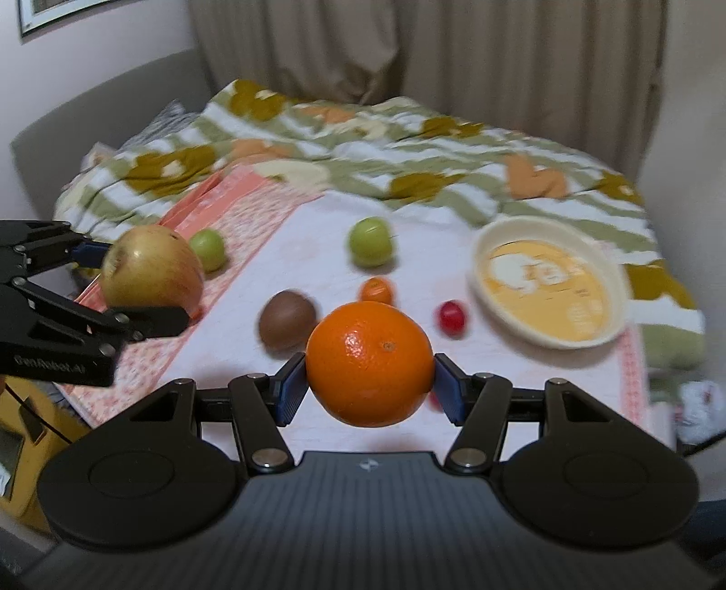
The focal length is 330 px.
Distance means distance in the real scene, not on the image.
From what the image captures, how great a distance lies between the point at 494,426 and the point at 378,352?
58 mm

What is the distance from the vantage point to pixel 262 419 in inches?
2.86

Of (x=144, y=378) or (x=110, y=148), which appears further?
(x=110, y=148)

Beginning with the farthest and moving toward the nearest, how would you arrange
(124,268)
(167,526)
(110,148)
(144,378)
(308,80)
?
(308,80) > (110,148) > (144,378) > (124,268) > (167,526)

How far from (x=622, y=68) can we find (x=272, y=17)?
1.503 meters

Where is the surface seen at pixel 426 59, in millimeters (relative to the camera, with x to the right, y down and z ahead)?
(245, -919, 1186)

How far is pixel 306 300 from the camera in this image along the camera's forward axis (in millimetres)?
310

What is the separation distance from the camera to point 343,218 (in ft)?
1.506

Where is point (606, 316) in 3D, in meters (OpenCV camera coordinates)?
(0.269, 0.042, 0.312)

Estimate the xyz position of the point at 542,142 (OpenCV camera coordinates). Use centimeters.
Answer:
(67.2, -52.8, 111.2)

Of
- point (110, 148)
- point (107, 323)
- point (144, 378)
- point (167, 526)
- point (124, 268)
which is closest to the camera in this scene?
point (167, 526)

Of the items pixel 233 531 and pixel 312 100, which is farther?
pixel 312 100

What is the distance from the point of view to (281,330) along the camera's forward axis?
0.294 metres

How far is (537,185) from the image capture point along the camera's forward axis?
2.753 ft

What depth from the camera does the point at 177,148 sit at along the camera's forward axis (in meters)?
1.000

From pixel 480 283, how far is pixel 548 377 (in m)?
0.115

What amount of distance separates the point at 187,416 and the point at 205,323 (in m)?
0.298

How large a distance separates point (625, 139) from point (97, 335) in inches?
64.97

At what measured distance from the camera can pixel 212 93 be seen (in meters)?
1.496

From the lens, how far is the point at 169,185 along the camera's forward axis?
924 mm

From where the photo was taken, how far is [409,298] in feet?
1.163

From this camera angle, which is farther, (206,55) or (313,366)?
(206,55)

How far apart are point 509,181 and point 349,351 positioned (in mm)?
849
